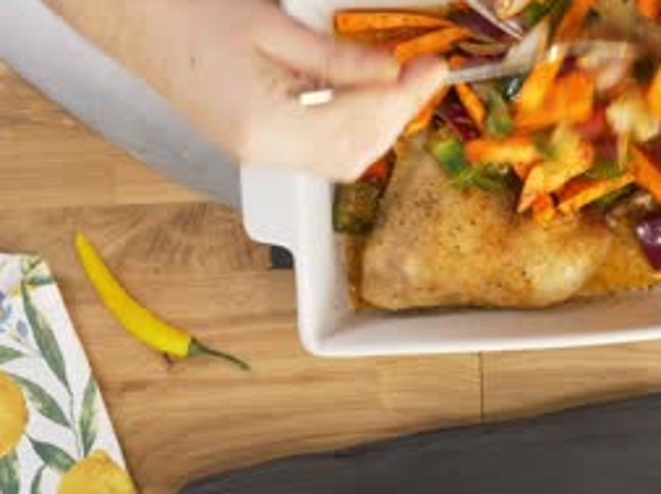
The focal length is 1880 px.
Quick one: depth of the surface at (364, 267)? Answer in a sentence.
From the lens, the surface at (364, 267) is about 102.0 centimetres away.
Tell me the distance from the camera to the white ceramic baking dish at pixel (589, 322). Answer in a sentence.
The camera is separated from the white ceramic baking dish at pixel (589, 322) by 100.5 centimetres.
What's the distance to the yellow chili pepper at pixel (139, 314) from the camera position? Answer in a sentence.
From the viewpoint of this photo, the yellow chili pepper at pixel (139, 314) is 107.8 centimetres away.
